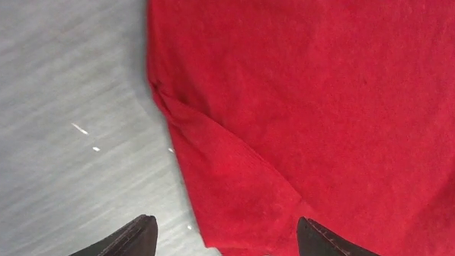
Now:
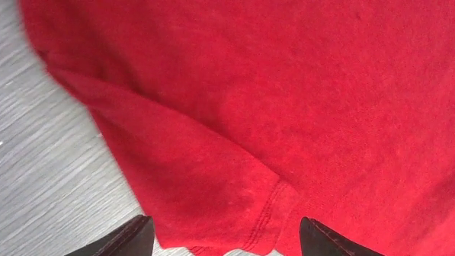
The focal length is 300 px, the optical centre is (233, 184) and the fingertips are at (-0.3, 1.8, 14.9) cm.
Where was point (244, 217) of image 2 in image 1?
[274, 225]
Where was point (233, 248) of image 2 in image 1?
[259, 255]
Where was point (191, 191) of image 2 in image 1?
[235, 200]
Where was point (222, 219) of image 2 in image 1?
[257, 225]
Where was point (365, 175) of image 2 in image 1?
[367, 204]
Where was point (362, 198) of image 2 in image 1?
[364, 224]
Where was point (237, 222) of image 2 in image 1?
[268, 229]
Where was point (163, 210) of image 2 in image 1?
[211, 214]
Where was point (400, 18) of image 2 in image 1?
[394, 86]
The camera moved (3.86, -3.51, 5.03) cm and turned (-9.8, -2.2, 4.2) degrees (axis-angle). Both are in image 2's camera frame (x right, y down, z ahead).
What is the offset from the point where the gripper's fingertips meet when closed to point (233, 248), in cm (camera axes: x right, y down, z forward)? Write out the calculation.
In image 1: (259, 255)
Lens distortion: small
With the camera's turn undone = (259, 255) rotated by (9.8, 2.2, -4.2) degrees = (273, 200)
Parallax in y = 200 - 248 = -48 px
Pixels from centre = 200 - 184 = 16 px
Depth = (focal length * move down - pixels from centre * move ahead) / parallax = (300 * (-3.51) - 16 * 5.03) / (-48) = (-1053 - 80.48) / (-48) = -1133.48 / (-48) = 23.6 cm
Right of the camera = (x - centre x) * depth / focal length = (233 - 233) * 23.6 / 300 = 0.0 cm
Down from the camera = (y - centre y) * depth / focal length = (248 - 184) * 23.6 / 300 = 5.0 cm
From the fingertips = (right, down, depth) - fingertips = (0.0, 5.0, 23.6) - (-0.3, 1.8, 14.9) = (0.3, 3.2, 8.7) cm
Between the fingers? no
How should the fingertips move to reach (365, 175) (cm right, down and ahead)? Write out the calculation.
In image 1: (367, 204)
Lens distortion: small
With the camera's turn undone = (367, 204) rotated by (9.8, 2.2, -4.2) degrees = (381, 142)
Parallax in y = 142 - 175 = -33 px
Pixels from centre = 142 - 184 = -42 px
Depth = (focal length * move down - pixels from centre * move ahead) / parallax = (300 * (-3.51) - (-42) * 5.03) / (-33) = (-1053 - (-211.26)) / (-33) = -841.74 / (-33) = 25.5 cm
Right of the camera = (x - centre x) * depth / focal length = (365 - 233) * 25.5 / 300 = 11.2 cm
Down from the camera = (y - centre y) * depth / focal length = (175 - 184) * 25.5 / 300 = -0.8 cm
From the fingertips = (right, down, depth) - fingertips = (11.2, -0.8, 25.5) - (-0.3, 1.8, 14.9) = (11.5, -2.6, 10.6) cm
Between the fingers? no
